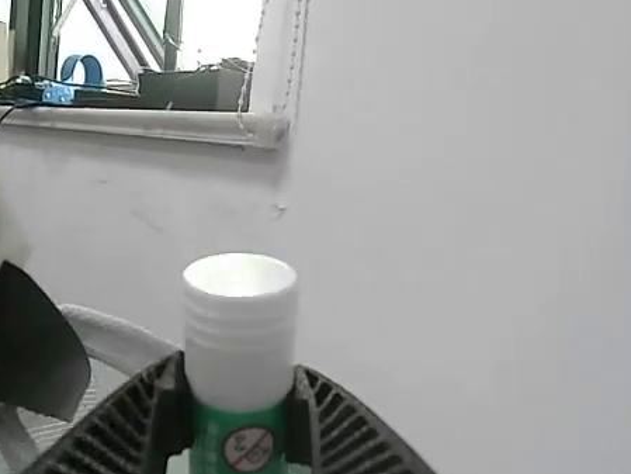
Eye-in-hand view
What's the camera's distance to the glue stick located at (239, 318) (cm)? 10.9 cm
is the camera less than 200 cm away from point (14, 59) yes
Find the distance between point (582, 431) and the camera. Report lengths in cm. 42.1 cm
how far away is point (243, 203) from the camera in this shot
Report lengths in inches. 25.2 in
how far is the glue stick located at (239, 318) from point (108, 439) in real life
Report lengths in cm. 2.9 cm
